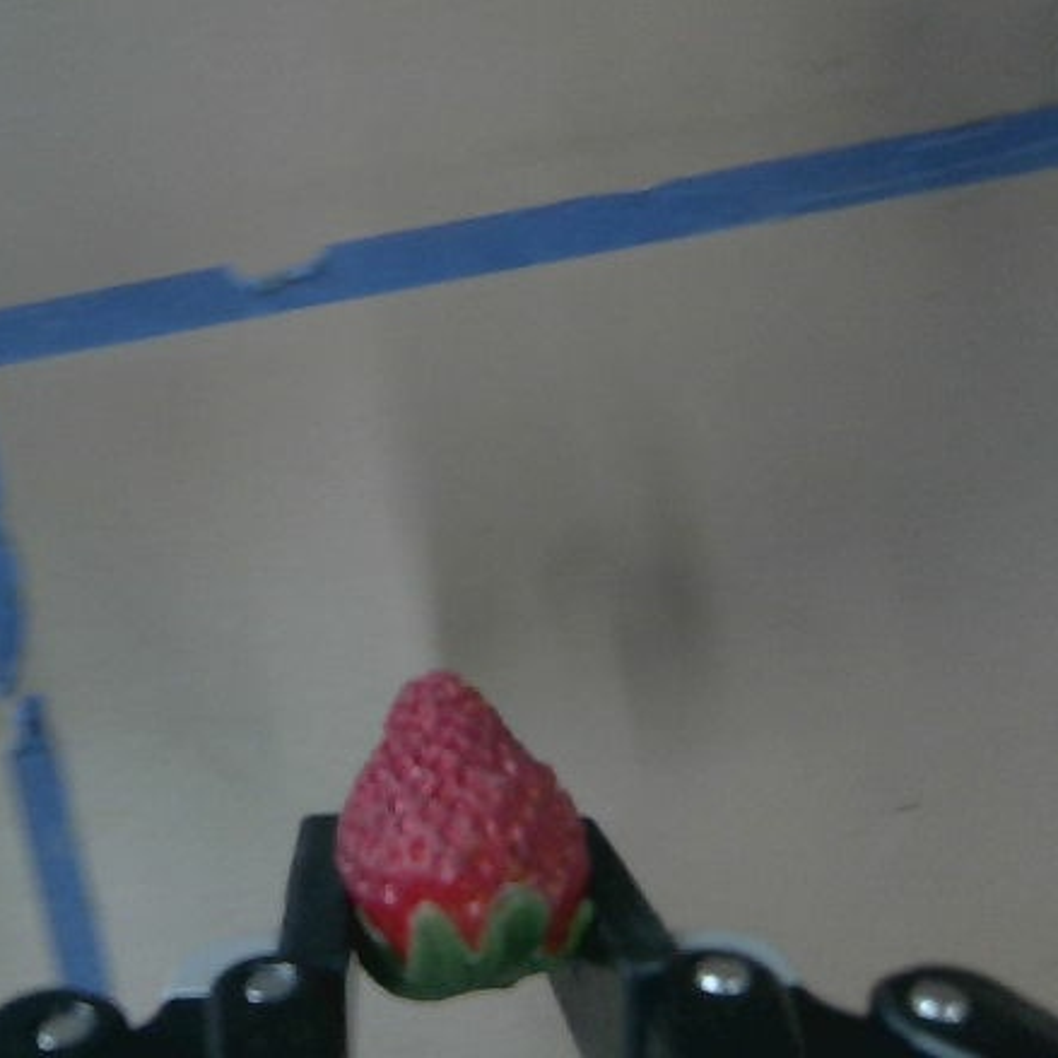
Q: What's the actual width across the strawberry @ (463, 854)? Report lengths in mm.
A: 29
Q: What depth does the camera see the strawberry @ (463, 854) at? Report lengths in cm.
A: 12.6
